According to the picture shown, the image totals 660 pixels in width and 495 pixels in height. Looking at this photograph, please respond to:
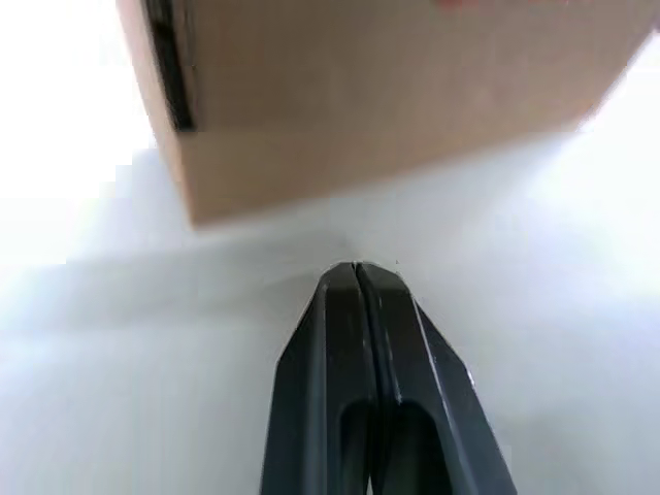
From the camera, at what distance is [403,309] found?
0.232 feet

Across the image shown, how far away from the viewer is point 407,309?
0.071m

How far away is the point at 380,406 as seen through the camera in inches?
2.29

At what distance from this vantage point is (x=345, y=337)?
0.064 meters

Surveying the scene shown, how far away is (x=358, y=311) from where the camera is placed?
2.74 inches

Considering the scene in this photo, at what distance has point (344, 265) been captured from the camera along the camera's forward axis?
0.087 metres

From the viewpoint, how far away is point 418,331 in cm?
6.7
